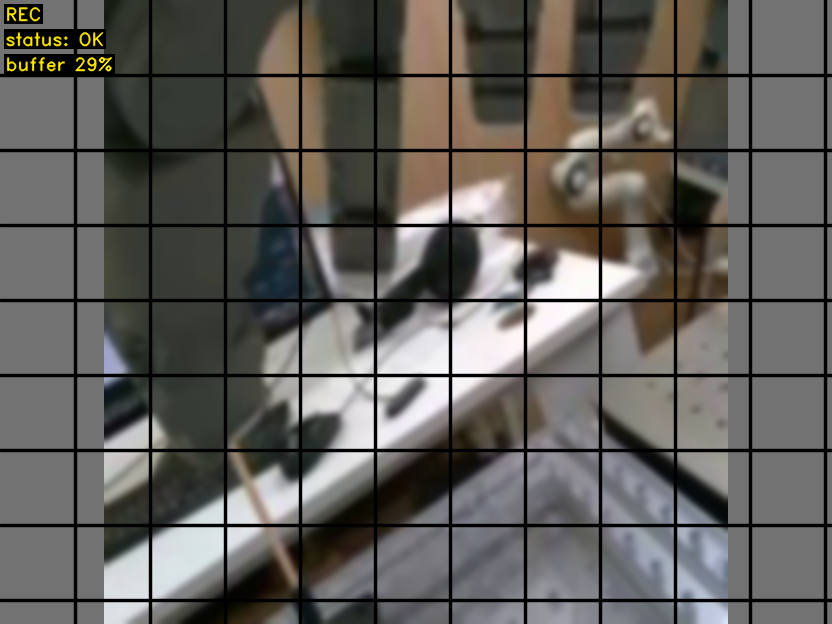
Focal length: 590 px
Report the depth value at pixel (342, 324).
~1.25 meters
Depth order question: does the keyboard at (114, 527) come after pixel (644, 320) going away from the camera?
no
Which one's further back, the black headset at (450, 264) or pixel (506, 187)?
pixel (506, 187)
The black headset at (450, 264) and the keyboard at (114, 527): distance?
~0.60 meters
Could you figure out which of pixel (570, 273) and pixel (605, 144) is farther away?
pixel (605, 144)
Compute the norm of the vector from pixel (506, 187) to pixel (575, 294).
~0.43 meters
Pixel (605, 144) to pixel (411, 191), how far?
~0.89 meters
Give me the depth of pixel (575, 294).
~0.83 meters
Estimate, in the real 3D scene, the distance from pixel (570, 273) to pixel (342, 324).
~0.53 meters
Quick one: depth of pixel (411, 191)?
~2.67 meters
